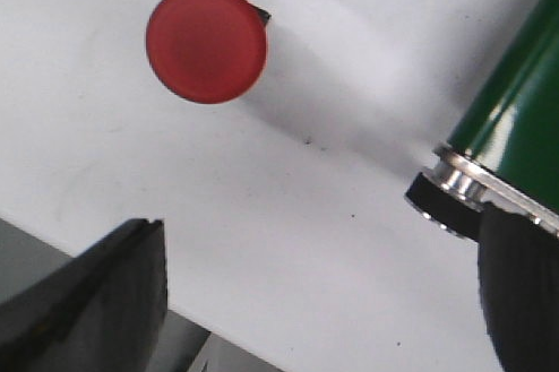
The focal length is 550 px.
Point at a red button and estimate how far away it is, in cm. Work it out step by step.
Position in the image: (206, 35)
Endpoints: (146, 44), (266, 44)
Apparent size = 266 - 146 = 120 px
Actual size ≈ 3.7 cm
Depth = focal length · actual size / apparent size = 550 · 3.7 / 120 = 17.0 cm
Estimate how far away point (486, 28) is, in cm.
25.5
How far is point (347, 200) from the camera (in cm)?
26.6
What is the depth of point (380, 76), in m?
0.256
